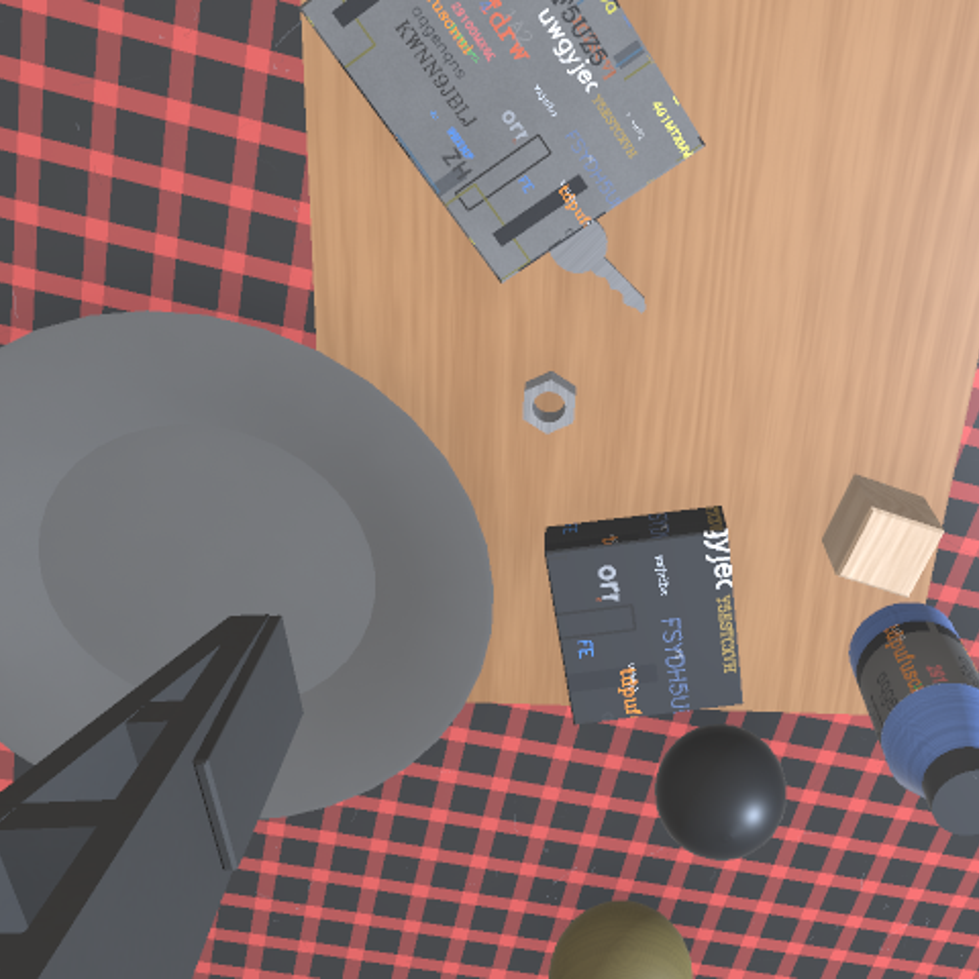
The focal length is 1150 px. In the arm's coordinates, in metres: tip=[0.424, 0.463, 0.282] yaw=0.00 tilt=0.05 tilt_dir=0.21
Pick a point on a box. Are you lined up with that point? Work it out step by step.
Box: pixel (512, 109)
Going straight down, the gripper lands at: (633, 151)
Gap right in the image ≈ -0.035 m
Gap up in the image ≈ 0.029 m
Image right, in the arm's axes = (cos(yaw), sin(yaw)) = (cos(0.00), sin(0.00)) = (1.000, 0.000)
Image up, in the arm's axes = (-sin(yaw), cos(yaw)) = (0.000, 1.000)
Move = gap right × image right + gap up × image up = -0.035 × (1.000, 0.000) + 0.029 × (0.000, 1.000) = (-0.035, 0.029) m
Goal = tip + move = (0.424, 0.463) + (-0.035, 0.029) = (0.389, 0.492) m
Length of the move = √((-0.035)² + 0.029²) = 0.045 m
Lined up (within 0.02 m)? 0.045 ≥ 0.02, so no
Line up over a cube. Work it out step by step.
Cube: pixel (882, 535)
Going straight down, the gripper lands at: (633, 151)
Gap right in the image ≈ 0.087 m
Gap up in the image ≈ -0.143 m
Image right, in the arm's axes = (cos(yaw), sin(yaw)) = (cos(0.00), sin(0.00)) = (1.000, 0.000)
Image up, in the arm's axes = (-sin(yaw), cos(yaw)) = (0.000, 1.000)
Move = gap right × image right + gap up × image up = 0.087 × (1.000, 0.000) + (-0.143) × (0.000, 1.000) = (0.087, -0.143) m
Goal = tip + move = (0.424, 0.463) + (0.087, -0.143) = (0.511, 0.320) m
Length of the move = √(0.087² + (-0.143)²) = 0.167 m
Lined up before the move (within 0.02 m)? 0.167 ≥ 0.02, so no
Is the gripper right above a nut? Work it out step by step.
Nut: pixel (541, 417)
Going straight down, the gripper lands at: (633, 151)
Gap right in the image ≈ -0.041 m
Gap up in the image ≈ -0.096 m
Image right, in the arm's axes = (cos(yaw), sin(yaw)) = (cos(0.00), sin(0.00)) = (1.000, 0.000)
Image up, in the arm's axes = (-sin(yaw), cos(yaw)) = (0.000, 1.000)
Move = gap right × image right + gap up × image up = -0.041 × (1.000, 0.000) + (-0.096) × (0.000, 1.000) = (-0.041, -0.096) m
Goal = tip + move = (0.424, 0.463) + (-0.041, -0.096) = (0.383, 0.367) m
Length of the move = √((-0.041)² + (-0.096)²) = 0.104 m
Lined up (within 0.02 m)? 0.104 ≥ 0.02, so no
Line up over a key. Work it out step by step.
Key: pixel (594, 260)
Going straight down, the gripper lands at: (633, 151)
Gap right in the image ≈ -0.016 m
Gap up in the image ≈ -0.037 m
Image right, in the arm's axes = (cos(yaw), sin(yaw)) = (cos(0.00), sin(0.00)) = (1.000, 0.000)
Image up, in the arm's axes = (-sin(yaw), cos(yaw)) = (0.000, 1.000)
Move = gap right × image right + gap up × image up = -0.016 × (1.000, 0.000) + (-0.037) × (0.000, 1.000) = (-0.016, -0.037) m
Goal = tip + move = (0.424, 0.463) + (-0.016, -0.037) = (0.408, 0.426) m
Length of the move = √((-0.016)² + (-0.037)²) = 0.040 m
Lined up before the move (within 0.02 m)? 0.040 ≥ 0.02, so no
